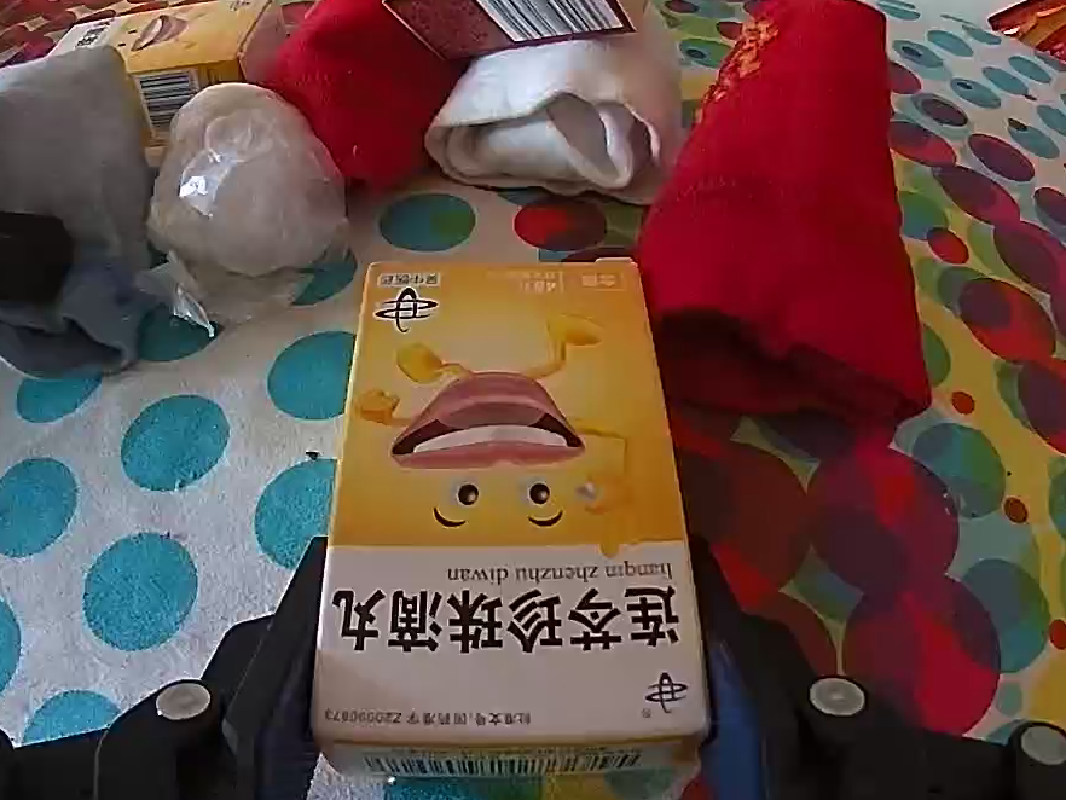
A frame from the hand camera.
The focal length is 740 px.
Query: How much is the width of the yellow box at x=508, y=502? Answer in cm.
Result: To grasp the yellow box at x=508, y=502, the gripper must open about 5.0 cm.
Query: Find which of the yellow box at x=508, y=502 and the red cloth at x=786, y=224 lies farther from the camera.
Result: In this photo, of the yellow box at x=508, y=502 and the red cloth at x=786, y=224, the more distant one is the red cloth.
